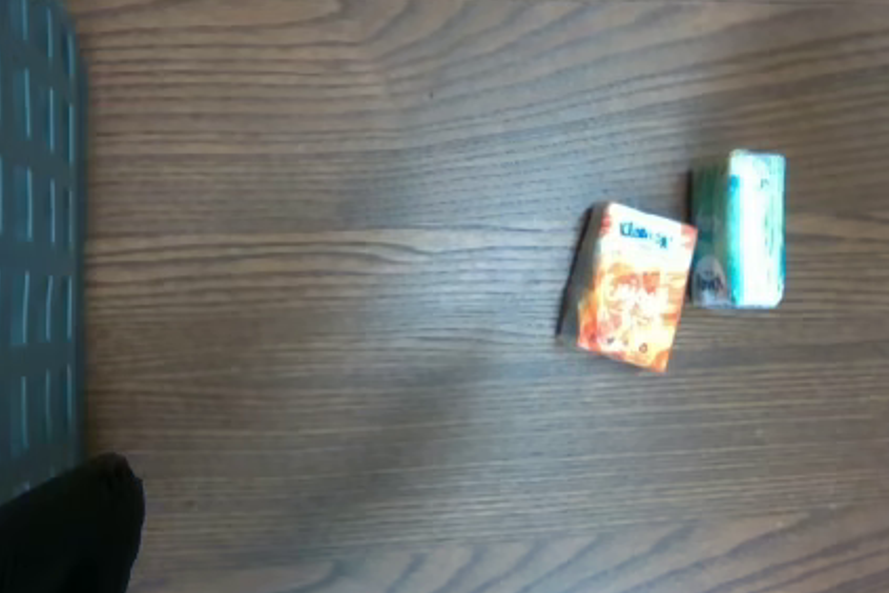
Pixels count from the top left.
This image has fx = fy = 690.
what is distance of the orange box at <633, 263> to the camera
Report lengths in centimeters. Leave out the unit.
33.6
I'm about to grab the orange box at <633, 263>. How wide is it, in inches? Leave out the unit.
2.2
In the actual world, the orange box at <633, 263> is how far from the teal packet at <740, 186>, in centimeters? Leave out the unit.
6.2
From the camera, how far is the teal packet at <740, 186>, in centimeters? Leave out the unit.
32.4
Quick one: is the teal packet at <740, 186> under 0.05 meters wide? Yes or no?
yes
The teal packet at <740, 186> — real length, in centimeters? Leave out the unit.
7.4
